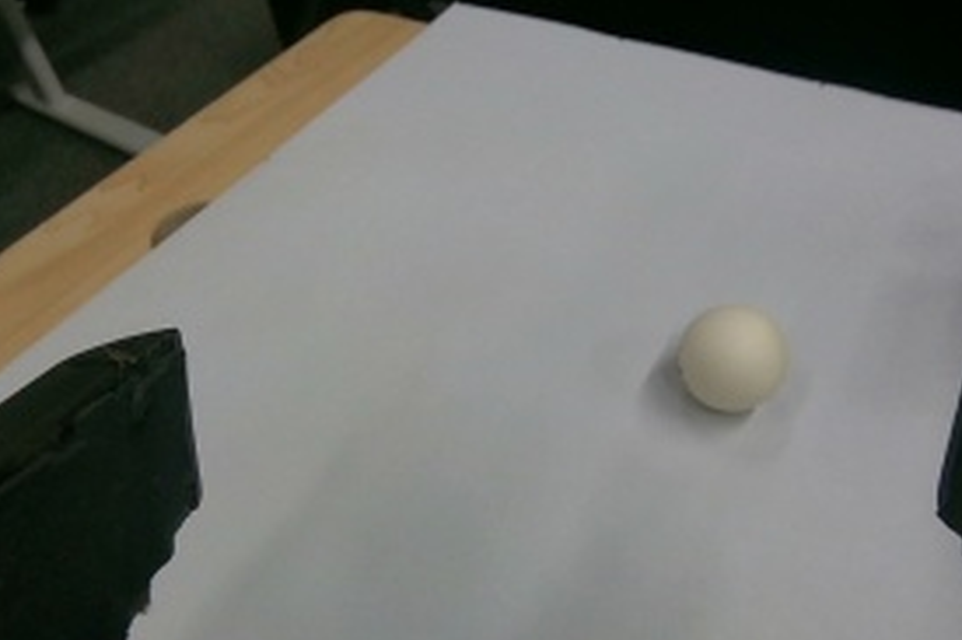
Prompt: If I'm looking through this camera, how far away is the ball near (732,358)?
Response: The depth is 26.8 centimeters.

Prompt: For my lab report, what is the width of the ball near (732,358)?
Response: Probably around 3.8 centimeters.

